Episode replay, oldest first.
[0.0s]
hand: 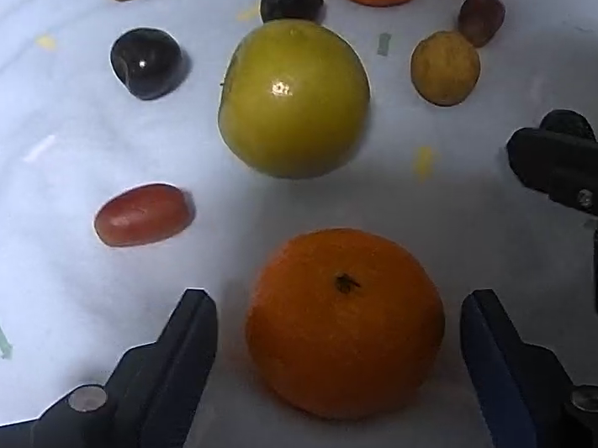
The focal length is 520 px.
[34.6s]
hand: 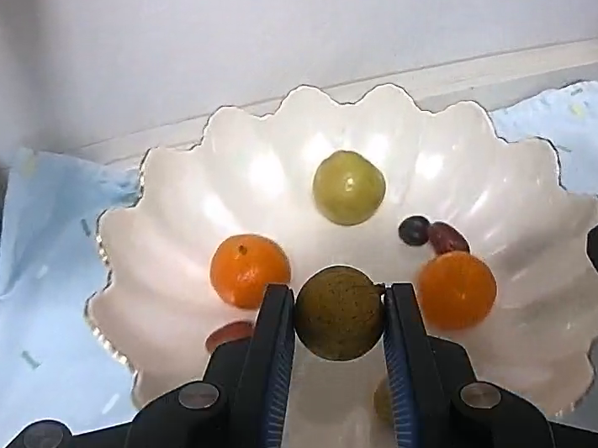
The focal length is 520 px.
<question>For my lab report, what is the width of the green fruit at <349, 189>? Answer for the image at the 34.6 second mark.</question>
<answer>I'd say 1.9 inches.</answer>
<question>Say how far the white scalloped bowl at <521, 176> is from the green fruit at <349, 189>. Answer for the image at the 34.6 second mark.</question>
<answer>Approximately 4.5 inches.</answer>
